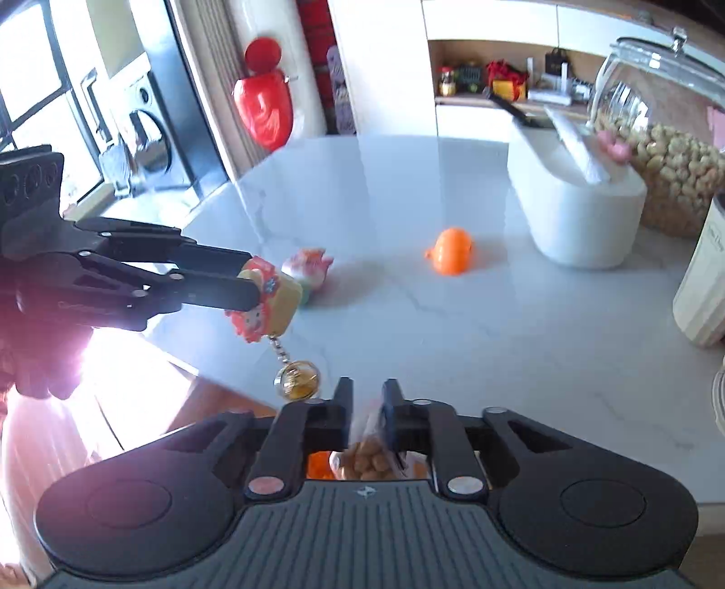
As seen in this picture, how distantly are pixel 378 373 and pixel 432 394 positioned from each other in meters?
0.046

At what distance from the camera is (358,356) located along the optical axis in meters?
0.274

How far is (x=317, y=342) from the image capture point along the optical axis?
29.0 centimetres

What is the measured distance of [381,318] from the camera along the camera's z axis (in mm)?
296

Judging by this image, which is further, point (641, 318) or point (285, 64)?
point (285, 64)

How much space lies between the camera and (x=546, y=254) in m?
0.311

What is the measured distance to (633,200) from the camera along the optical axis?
220mm

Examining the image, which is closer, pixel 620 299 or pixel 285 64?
pixel 620 299

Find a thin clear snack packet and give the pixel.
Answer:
(363, 453)

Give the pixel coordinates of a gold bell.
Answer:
(297, 378)

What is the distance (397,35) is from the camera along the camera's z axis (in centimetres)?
110.3

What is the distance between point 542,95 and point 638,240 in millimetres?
1145

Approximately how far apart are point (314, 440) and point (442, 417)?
36mm

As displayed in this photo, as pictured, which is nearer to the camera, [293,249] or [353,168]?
[293,249]

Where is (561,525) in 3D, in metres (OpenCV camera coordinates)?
(0.031, 0.035, 0.039)

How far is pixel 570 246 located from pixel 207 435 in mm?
328

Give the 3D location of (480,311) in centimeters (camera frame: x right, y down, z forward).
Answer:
(9.7, 0.3, 28.4)

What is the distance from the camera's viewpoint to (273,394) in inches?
10.30

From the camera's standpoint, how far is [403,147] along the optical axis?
538 millimetres
